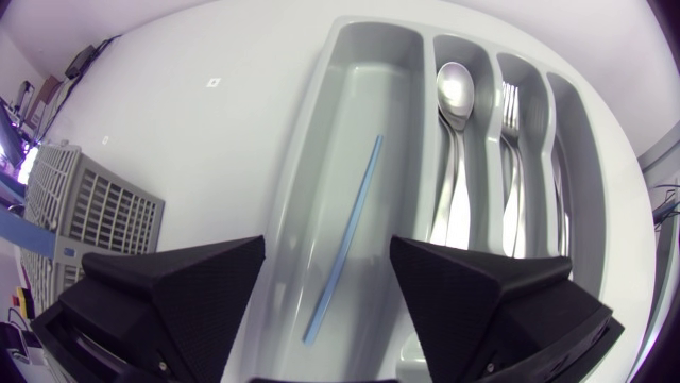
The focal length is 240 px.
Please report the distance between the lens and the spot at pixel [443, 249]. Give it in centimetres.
7 centimetres
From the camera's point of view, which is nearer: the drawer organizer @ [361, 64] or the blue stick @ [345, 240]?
the blue stick
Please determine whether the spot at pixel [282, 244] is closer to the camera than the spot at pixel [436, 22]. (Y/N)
Y
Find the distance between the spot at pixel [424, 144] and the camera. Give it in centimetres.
14 centimetres
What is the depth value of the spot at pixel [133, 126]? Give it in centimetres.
26 centimetres
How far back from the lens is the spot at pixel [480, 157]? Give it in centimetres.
17 centimetres
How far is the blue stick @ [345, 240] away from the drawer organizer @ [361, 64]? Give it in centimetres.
18 centimetres
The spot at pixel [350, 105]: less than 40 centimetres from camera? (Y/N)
Y
